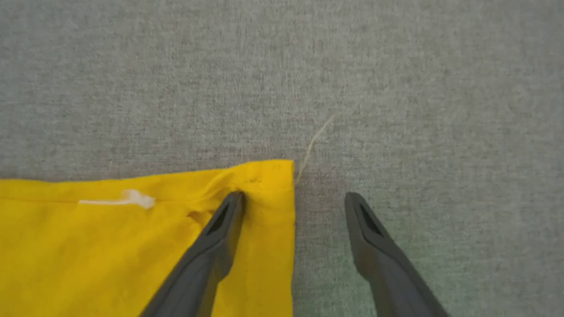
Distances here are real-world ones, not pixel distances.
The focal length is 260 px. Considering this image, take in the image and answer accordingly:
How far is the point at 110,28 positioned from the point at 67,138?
0.06 m

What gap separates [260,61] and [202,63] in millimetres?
27

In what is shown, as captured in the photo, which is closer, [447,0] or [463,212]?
[463,212]

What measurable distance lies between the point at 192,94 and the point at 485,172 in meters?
0.14

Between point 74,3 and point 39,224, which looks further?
point 74,3

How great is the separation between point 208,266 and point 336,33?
0.12m

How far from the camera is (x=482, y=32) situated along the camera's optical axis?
127 mm

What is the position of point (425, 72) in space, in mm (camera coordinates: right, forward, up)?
(69, 123, 41)

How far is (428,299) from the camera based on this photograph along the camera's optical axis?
61mm

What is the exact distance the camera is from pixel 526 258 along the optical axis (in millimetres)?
107

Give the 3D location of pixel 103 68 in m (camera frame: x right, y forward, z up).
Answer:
(-0.083, 0.125, 0.042)

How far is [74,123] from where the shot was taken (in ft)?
0.39

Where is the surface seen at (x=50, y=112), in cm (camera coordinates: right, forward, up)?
(-10.5, 12.2, 2.1)

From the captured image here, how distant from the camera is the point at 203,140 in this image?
0.385 ft

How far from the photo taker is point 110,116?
0.12 metres

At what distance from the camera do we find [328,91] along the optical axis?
0.12 meters

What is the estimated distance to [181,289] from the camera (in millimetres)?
66

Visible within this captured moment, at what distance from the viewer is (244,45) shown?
0.413ft

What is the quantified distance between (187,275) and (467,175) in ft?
0.39

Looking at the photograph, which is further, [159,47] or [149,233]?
[159,47]

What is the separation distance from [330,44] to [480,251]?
4.54 inches
